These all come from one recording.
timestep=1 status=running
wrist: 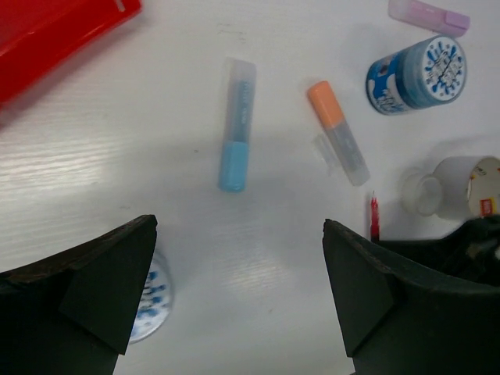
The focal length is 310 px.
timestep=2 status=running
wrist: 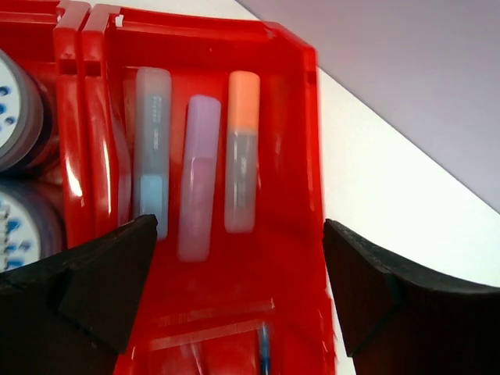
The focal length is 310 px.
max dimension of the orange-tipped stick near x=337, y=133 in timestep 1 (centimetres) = 11.8
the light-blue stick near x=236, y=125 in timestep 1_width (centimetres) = 2.3
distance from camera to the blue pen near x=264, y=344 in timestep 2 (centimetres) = 24.0
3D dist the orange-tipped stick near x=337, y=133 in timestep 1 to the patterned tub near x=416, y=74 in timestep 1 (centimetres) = 8.7
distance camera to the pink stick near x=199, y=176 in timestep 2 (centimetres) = 21.8
